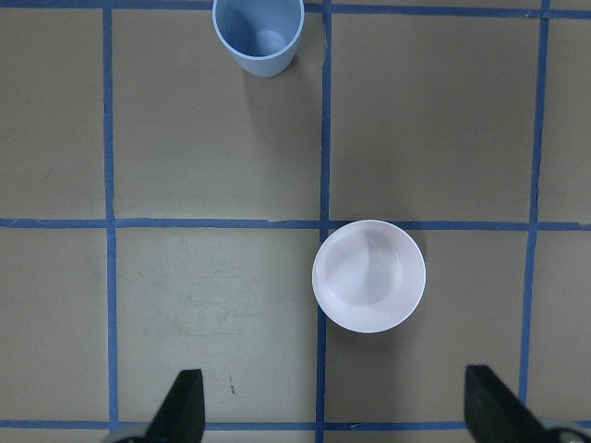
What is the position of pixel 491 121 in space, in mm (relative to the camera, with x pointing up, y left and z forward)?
(112, -216, 479)

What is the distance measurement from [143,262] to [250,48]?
26.7 centimetres

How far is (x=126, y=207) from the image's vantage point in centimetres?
47.9

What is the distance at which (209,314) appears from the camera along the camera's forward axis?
1.606 feet

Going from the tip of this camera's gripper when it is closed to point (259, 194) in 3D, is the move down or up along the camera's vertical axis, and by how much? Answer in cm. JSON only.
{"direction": "up", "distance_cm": 8.8}

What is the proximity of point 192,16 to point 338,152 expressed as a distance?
218mm

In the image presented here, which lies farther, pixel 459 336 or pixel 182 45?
pixel 459 336

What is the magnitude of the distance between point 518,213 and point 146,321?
44.3 centimetres

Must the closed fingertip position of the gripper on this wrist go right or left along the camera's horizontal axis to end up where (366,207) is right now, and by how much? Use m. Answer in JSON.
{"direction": "right", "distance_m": 0.064}

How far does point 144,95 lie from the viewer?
47.0 centimetres

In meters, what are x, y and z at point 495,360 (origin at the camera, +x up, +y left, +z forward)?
(-0.164, -0.230, 0.500)

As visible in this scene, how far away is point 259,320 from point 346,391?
5.24 inches

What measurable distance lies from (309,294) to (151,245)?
0.188m

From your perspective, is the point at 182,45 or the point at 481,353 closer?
the point at 182,45

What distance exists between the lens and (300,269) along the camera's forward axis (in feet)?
1.601

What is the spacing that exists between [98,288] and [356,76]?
0.376 m

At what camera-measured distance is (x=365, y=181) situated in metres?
0.482

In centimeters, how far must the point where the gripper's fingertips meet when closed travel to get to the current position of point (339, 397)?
37.2

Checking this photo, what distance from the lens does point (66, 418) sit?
1.626 ft

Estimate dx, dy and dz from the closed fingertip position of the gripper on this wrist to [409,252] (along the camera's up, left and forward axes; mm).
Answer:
(25, -106, 296)

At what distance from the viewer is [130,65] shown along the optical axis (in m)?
0.467

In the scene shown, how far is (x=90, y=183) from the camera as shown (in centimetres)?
47.6

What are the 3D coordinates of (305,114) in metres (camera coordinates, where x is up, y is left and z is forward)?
(0.118, -0.006, 0.475)

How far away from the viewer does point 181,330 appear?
490mm
